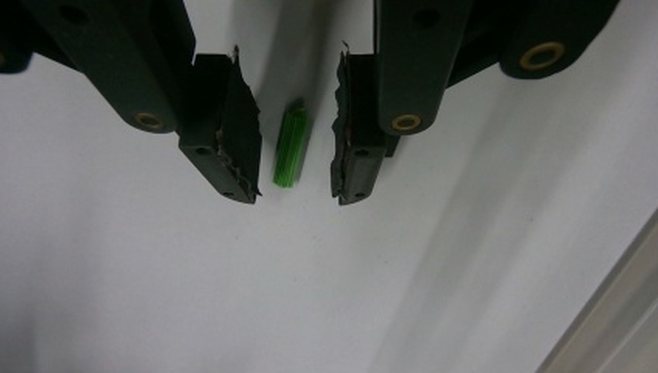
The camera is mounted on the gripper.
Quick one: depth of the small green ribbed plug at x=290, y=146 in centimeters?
10.9cm.

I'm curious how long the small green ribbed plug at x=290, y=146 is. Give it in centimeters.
2.9cm.

